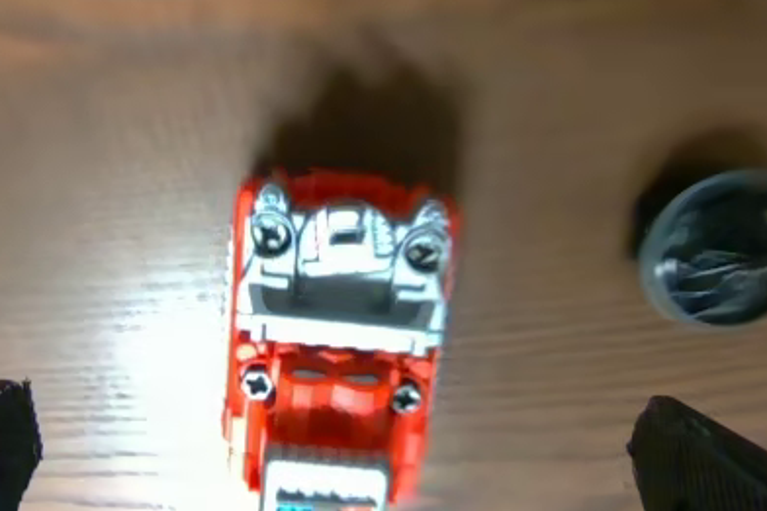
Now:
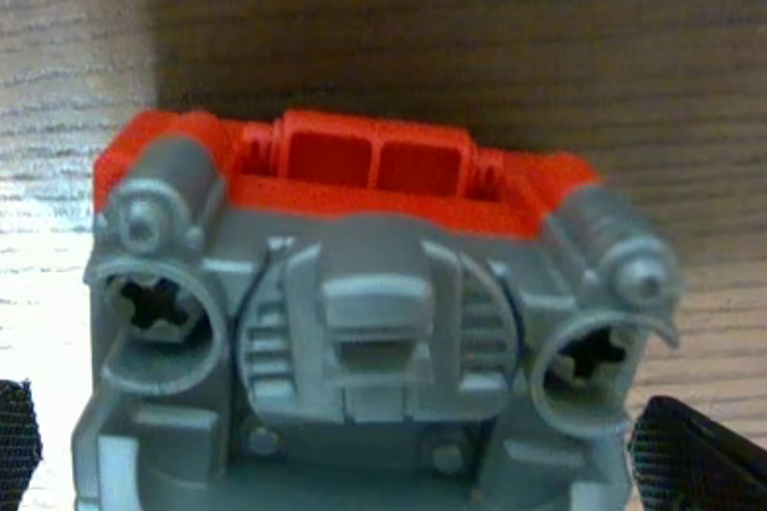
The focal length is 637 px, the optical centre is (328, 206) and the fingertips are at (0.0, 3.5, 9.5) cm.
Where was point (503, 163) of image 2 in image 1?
[399, 190]
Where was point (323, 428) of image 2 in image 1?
[329, 280]
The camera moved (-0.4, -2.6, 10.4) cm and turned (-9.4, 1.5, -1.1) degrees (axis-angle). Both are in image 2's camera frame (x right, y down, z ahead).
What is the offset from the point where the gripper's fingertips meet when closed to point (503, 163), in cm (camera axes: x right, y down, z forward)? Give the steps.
In image 1: (399, 190)
Lens distortion: small
Corrected for the turn = (399, 190) rotated by (9.4, -1.5, 1.1) degrees = (385, 85)
Parallax in x = 385 − 503 = -118 px
Pixels from centre = 385 − 328 = 57 px
Depth = (focal length × move right − pixels from centre × move ahead) ÷ parallax = (637 × (-0.4) − 57 × 10.4) ÷ (-118) = (-254.8 − 592.8) ÷ (-118) = -847.6 ÷ (-118) = 7.2 cm
Right of the camera = (x − centre x) × depth ÷ focal length = (503 − 328) × 7.2 ÷ 637 = 2.0 cm
Down from the camera = (y − centre y) × depth ÷ focal length = (163 − 206) × 7.2 ÷ 637 = -0.5 cm
Offset = (right, down, depth) − fingertips = (2.0, -0.5, 7.2) − (0.0, 3.5, 9.5) = (2.0, -4.0, -2.3) cm
Between the fingers? no
